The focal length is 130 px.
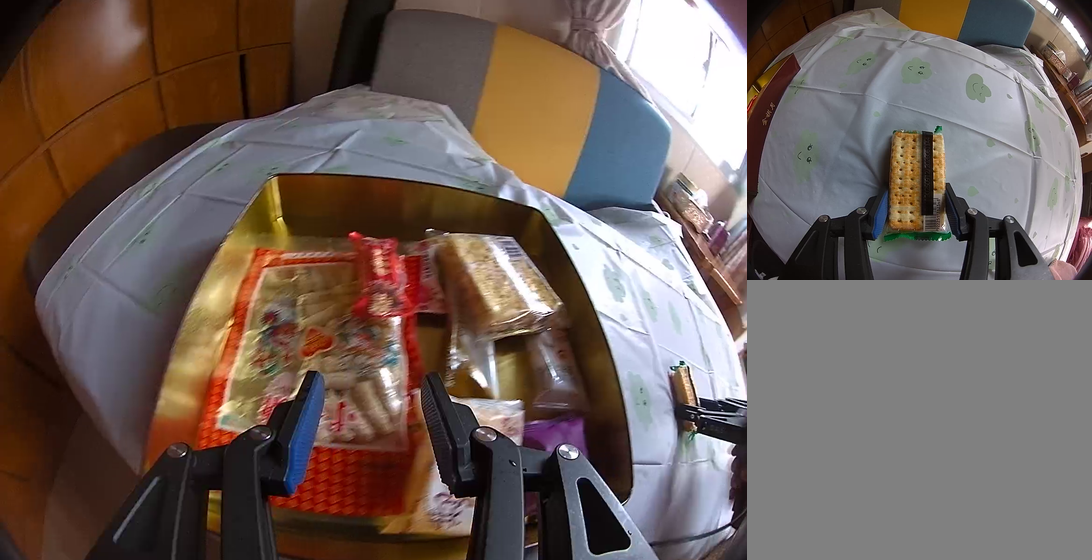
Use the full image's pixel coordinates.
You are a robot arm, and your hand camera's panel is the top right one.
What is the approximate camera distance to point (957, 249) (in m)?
0.102

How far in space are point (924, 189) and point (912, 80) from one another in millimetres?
141

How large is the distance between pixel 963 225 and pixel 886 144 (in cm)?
10.2

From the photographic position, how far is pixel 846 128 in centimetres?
13.2

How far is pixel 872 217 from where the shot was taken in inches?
2.76

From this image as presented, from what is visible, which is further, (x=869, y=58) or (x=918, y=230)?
(x=869, y=58)

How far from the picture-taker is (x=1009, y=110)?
0.549ft

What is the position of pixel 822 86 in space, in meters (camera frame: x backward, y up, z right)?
(-0.148, 0.099, -0.145)

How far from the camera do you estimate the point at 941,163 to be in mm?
110

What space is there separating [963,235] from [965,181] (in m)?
0.072

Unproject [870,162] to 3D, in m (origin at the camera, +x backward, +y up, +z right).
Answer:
(-0.124, -0.011, -0.044)

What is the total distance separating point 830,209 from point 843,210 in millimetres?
15

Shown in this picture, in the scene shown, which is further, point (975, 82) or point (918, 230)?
point (975, 82)

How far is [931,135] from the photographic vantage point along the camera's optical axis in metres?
0.117

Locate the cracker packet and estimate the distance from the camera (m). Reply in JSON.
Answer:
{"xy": [917, 179], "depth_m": 0.105}

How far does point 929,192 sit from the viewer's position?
0.101m

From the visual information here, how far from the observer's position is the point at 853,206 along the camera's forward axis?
0.354 ft

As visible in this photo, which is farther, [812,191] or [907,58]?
[907,58]
